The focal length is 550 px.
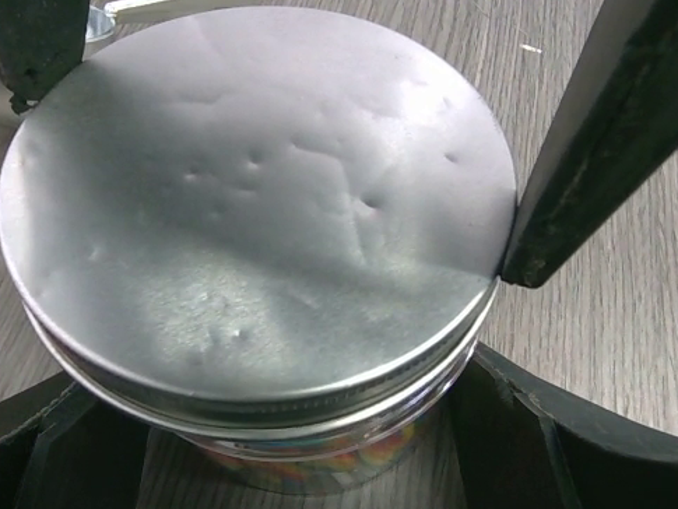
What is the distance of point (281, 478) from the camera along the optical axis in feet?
0.39

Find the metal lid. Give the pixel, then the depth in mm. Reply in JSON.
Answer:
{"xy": [257, 204], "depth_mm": 82}

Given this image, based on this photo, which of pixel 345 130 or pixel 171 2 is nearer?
pixel 345 130

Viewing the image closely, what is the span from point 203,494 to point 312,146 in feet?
0.31

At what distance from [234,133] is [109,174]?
0.067 feet

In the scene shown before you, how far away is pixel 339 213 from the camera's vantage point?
0.270 ft

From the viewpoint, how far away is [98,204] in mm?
81

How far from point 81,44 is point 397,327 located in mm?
77

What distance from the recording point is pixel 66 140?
0.284ft

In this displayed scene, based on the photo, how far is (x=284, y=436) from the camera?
0.08m

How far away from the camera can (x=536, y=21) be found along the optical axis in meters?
0.24

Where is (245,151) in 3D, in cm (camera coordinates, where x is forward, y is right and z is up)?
(8.7, -1.5, 1.6)

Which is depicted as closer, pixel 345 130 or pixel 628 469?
pixel 628 469

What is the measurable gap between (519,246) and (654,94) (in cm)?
2.8

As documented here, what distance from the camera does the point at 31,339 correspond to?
0.16 meters

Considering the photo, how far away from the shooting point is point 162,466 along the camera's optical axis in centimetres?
13.7

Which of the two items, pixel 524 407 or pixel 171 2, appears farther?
pixel 171 2

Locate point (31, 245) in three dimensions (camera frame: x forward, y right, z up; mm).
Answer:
(76, -44, 1)
